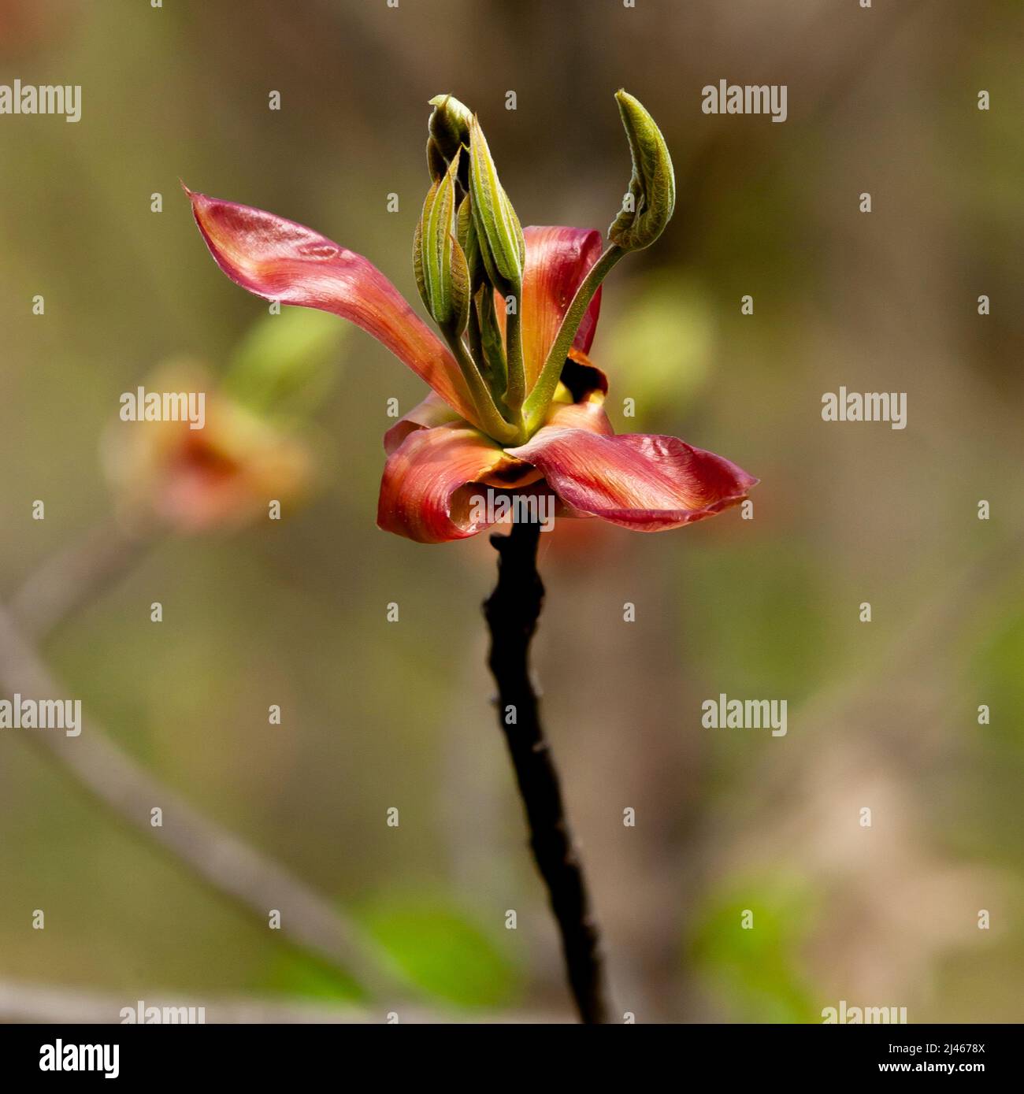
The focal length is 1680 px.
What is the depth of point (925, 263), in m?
0.504
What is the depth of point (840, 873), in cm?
46.7
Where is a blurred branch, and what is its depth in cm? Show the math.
Position in the image: (76, 576)
Endpoints: (19, 619), (151, 532)
Size in pixels = √((151 − 19)² + (619 − 532)²) = 158 px
Real size ≈ 3.5 cm
Distance = focal length × real size ÷ size in pixels = 1680 × 3.5 ÷ 158 = 37.2 cm
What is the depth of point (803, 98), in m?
0.423
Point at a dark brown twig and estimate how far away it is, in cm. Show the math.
Position in the image: (540, 768)
Endpoints: (497, 536), (588, 1022)
Size in pixels = √((588 − 497)² + (1022 − 536)²) = 494 px
Real size ≈ 5.5 cm
Distance = focal length × real size ÷ size in pixels = 1680 × 5.5 ÷ 494 = 18.7 cm
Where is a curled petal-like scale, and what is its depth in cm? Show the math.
Position in the image: (326, 284)
Endpoints: (186, 190), (475, 416)
Size in pixels = √((475 − 186)² + (416 − 190)²) = 367 px
Real size ≈ 4.0 cm
Distance = focal length × real size ÷ size in pixels = 1680 × 4.0 ÷ 367 = 18.3 cm
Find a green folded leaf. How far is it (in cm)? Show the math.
Position in the image: (441, 257)
Endpoints: (445, 331), (456, 152)
Size in pixels = √((456 − 445)² + (331 − 152)²) = 179 px
Real size ≈ 1.9 cm
Distance = focal length × real size ÷ size in pixels = 1680 × 1.9 ÷ 179 = 17.8 cm
